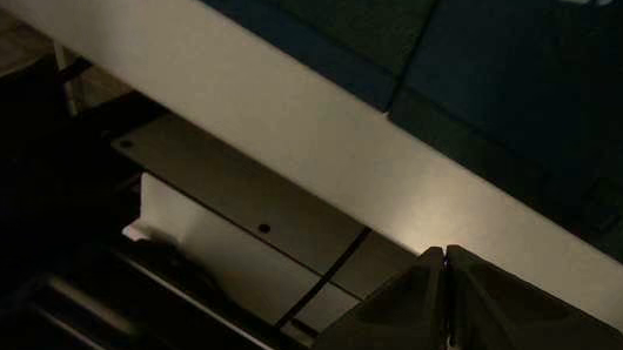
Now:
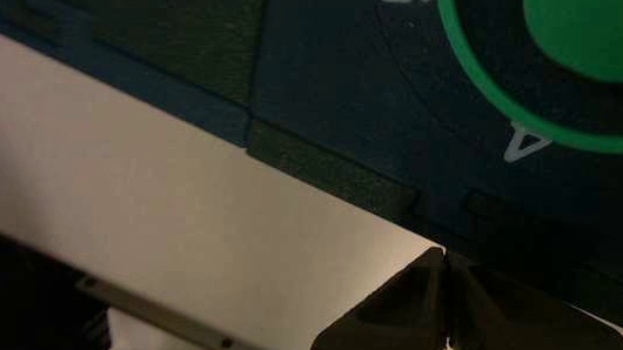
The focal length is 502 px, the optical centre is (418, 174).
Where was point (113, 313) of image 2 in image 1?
[147, 179]
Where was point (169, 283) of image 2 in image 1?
[246, 118]
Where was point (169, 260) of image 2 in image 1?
[254, 87]
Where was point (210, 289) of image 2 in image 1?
[296, 128]
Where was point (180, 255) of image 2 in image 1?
[269, 81]
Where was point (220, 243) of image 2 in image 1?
hidden
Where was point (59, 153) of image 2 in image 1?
out of view
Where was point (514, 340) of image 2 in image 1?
on the gripper
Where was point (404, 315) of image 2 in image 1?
on the gripper
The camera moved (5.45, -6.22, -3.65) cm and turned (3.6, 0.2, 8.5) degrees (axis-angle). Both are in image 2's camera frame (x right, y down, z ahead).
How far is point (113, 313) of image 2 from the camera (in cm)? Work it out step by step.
In image 1: (147, 179)
Lens distortion: small
Without the rotation = (147, 179) rotated by (-3.6, -0.2, -8.5) degrees = (149, 251)
Disparity in y = 251 - 313 = -62 px
Pixels from centre = 251 - 174 = 77 px
Depth = (focal length · move down - pixels from centre · move ahead) / disparity = (502 · (-6.22) - 77 · (-3.65)) / (-62) = (-3122.44 - (-281.05)) / (-62) = -2841.39 / (-62) = 45.8 cm
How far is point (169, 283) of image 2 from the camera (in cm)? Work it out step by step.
In image 1: (246, 118)
Lens distortion: small
Without the rotation = (246, 118) rotated by (-3.6, -0.2, -8.5) degrees = (241, 176)
Disparity in y = 176 - 283 = -107 px
Pixels from centre = 176 - 174 = 2 px
Depth = (focal length · move down - pixels from centre · move ahead) / disparity = (502 · (-6.22) - 2 · (-3.65)) / (-107) = (-3122.44 - (-7.3)) / (-107) = -3115.14 / (-107) = 29.1 cm
